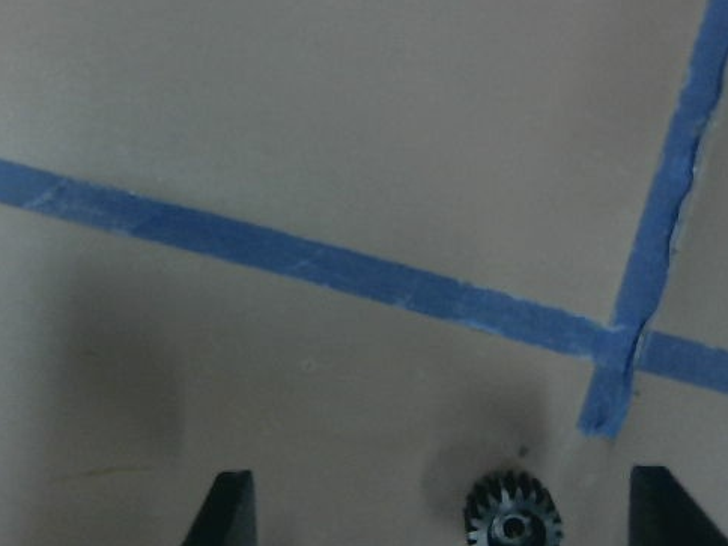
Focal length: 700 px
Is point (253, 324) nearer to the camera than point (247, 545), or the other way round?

Point (247, 545).

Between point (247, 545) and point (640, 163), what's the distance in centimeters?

11.9 cm.

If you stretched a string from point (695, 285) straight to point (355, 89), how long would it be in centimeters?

9.1 cm.

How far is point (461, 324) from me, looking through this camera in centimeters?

16.4 cm.

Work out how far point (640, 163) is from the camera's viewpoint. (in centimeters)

15.8 cm.

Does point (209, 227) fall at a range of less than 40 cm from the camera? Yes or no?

Yes.

